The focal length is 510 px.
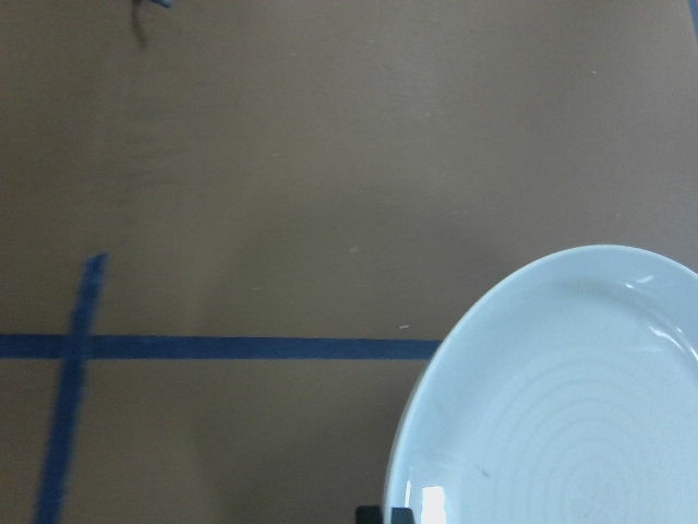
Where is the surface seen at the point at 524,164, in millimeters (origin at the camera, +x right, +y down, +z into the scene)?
(103, -59, 299)

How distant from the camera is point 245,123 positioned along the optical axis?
0.254 metres

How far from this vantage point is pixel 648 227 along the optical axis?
1.039 ft

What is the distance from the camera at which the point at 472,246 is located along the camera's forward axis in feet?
0.901

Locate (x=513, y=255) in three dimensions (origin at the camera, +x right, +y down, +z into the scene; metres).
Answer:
(0.091, -0.005, 0.281)

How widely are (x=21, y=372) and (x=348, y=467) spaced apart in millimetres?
140

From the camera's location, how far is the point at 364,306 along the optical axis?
9.76 inches

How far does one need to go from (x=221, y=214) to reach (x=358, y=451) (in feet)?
0.413

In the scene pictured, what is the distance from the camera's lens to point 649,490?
0.670 feet

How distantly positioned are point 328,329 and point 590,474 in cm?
12.4

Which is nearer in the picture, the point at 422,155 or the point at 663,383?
the point at 663,383

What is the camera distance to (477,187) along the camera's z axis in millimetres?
285

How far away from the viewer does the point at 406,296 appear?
256mm

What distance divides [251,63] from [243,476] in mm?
200

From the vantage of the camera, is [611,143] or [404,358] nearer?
[404,358]

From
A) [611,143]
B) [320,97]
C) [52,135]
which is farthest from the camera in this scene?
[611,143]

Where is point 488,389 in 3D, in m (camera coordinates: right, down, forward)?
(0.051, 0.046, 0.188)

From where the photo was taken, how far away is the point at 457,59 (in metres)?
0.305

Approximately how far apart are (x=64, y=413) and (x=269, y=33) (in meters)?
0.208

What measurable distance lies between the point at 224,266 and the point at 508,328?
126 millimetres

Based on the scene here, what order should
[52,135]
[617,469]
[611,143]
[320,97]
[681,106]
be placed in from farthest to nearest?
[681,106]
[611,143]
[320,97]
[52,135]
[617,469]

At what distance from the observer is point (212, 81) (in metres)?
0.254

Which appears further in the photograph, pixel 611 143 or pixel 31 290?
pixel 611 143
